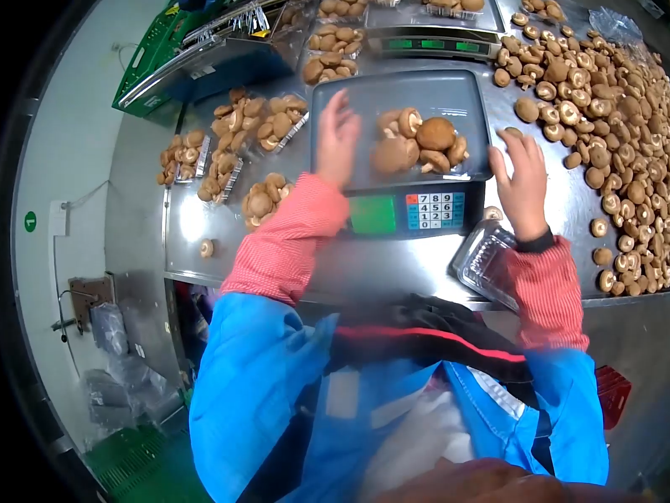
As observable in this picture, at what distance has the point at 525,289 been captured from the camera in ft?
0.861

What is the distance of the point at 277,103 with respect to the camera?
0.554m

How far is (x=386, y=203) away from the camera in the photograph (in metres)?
0.472

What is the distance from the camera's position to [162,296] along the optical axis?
798 millimetres

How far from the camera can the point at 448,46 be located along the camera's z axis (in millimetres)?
421

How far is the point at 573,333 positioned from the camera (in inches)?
8.59

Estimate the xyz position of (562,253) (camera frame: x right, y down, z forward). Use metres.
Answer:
(0.276, 0.003, 0.225)

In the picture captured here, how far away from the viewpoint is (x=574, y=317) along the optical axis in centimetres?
21.8

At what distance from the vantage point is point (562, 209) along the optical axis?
413 millimetres

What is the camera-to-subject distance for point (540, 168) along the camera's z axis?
0.763 ft

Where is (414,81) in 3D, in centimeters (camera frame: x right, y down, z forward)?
(13.2, -31.4, 38.2)

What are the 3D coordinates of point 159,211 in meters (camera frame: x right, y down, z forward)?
(-0.656, -0.140, 0.778)

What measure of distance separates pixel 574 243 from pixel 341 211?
53.5cm
